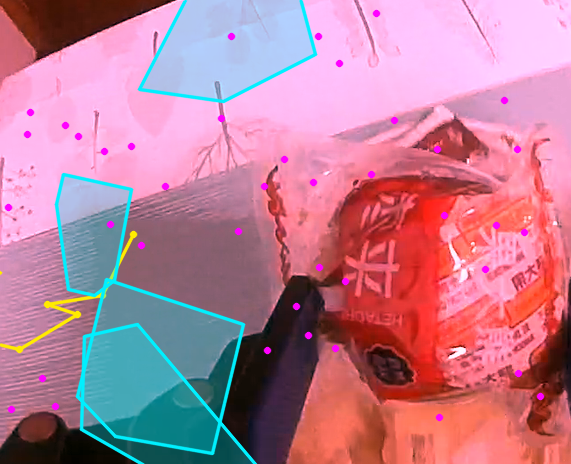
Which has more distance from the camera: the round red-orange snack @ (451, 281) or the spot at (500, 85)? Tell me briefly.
The spot at (500, 85), by depth.
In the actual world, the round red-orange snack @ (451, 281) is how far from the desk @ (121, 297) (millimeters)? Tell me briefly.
Roughly 339 mm in a straight line.
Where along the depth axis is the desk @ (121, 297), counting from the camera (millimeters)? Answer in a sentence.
I'd estimate 395 mm.
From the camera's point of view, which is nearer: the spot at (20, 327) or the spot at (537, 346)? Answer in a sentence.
It's the spot at (537, 346).
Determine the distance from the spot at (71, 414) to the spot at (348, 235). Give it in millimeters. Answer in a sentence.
My estimate is 347 mm.
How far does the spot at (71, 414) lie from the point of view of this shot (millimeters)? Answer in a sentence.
It's 374 mm away.
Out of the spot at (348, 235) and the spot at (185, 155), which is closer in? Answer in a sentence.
The spot at (348, 235) is nearer.
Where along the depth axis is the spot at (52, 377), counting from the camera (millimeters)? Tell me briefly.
About 389 mm.
